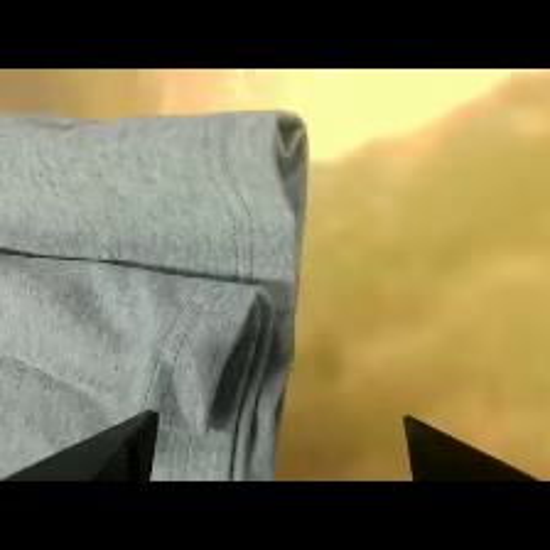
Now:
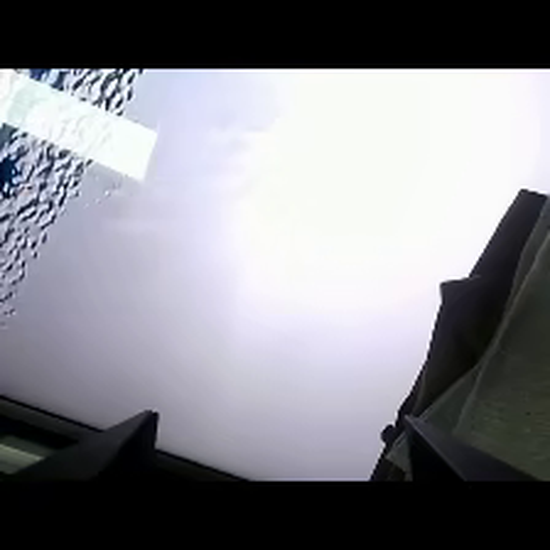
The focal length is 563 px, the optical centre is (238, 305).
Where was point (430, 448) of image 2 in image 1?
on the gripper
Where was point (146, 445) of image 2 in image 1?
on the gripper
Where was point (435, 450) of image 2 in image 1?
on the gripper
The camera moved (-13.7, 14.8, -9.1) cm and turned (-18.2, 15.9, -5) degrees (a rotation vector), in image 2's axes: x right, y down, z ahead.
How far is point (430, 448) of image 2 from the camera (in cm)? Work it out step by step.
In image 1: it moves with the camera, so can't triangulate
Depth by eye: about 14.0 cm
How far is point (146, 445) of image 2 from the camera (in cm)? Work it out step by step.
In image 1: it moves with the camera, so can't triangulate
Depth by eye: about 15.3 cm
